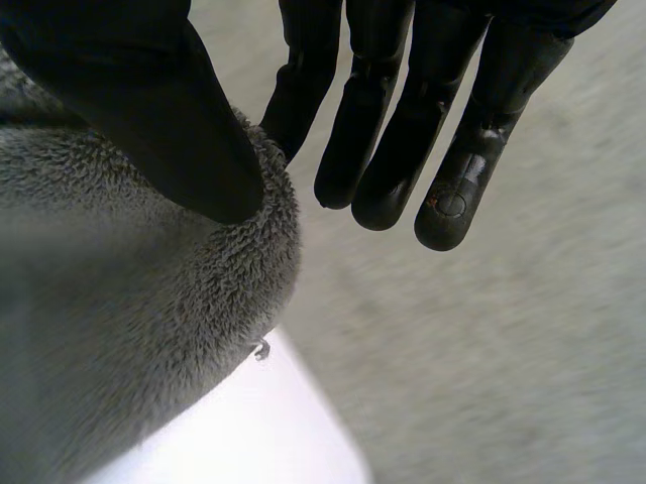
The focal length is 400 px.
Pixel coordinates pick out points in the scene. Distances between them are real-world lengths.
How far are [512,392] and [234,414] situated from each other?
443mm

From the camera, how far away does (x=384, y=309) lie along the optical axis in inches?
26.63

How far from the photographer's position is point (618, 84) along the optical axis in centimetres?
56.8

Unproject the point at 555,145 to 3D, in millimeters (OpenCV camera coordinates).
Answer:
(355, -140, 594)

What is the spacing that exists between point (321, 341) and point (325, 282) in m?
0.11

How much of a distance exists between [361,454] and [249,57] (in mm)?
732

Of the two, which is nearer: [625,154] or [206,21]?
[625,154]

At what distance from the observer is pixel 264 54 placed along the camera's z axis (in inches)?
27.19

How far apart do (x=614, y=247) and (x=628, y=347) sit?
153 millimetres

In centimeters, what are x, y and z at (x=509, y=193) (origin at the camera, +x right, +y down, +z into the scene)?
(29.4, -7.1, 61.5)

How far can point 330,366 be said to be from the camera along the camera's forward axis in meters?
0.71

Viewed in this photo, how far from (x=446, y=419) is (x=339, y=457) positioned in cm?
19.0

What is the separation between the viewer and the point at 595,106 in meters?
0.58

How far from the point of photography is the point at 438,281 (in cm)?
65.1

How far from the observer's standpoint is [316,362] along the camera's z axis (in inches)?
28.10

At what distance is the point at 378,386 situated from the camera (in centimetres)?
69.0

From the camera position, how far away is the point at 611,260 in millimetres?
588

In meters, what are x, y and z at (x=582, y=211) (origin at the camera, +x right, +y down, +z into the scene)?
(0.396, -0.041, 0.592)

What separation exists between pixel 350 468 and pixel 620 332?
47.0 centimetres
